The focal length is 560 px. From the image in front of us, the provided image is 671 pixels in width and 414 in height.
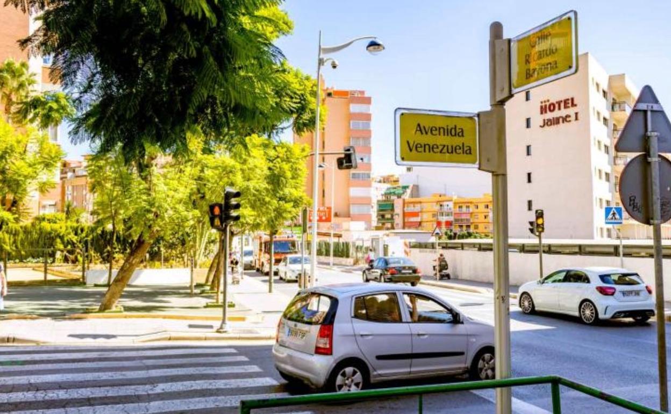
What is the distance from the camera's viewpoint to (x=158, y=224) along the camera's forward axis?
52.5 ft

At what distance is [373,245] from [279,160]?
2695 centimetres

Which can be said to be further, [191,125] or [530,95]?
[530,95]

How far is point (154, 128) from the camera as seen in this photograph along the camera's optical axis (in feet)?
13.0

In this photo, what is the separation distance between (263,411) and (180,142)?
3.41 meters

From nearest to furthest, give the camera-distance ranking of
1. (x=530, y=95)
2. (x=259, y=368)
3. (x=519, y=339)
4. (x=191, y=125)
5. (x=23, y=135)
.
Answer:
(x=191, y=125), (x=259, y=368), (x=519, y=339), (x=23, y=135), (x=530, y=95)

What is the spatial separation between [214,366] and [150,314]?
640cm

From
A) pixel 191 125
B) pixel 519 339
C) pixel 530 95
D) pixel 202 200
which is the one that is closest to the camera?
pixel 191 125

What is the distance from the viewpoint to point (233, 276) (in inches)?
1125

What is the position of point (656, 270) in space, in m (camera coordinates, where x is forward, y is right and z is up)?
(4.40, 2.53, -0.50)

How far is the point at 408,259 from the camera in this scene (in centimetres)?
2981

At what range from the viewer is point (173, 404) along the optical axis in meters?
7.30

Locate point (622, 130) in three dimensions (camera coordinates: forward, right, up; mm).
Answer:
(4645, 2388, 637)

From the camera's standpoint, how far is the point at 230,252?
27969 mm

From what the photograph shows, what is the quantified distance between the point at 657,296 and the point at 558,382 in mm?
1431

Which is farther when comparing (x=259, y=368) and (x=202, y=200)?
(x=202, y=200)

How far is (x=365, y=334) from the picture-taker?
25.3 ft

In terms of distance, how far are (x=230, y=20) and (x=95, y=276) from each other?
25.1m

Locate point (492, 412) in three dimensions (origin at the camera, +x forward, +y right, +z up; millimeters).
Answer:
(7039, 1980, -2583)

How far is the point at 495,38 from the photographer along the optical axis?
3.99 m

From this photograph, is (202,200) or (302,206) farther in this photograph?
(302,206)

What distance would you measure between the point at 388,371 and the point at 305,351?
48.5 inches

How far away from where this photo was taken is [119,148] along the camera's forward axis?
4188 millimetres
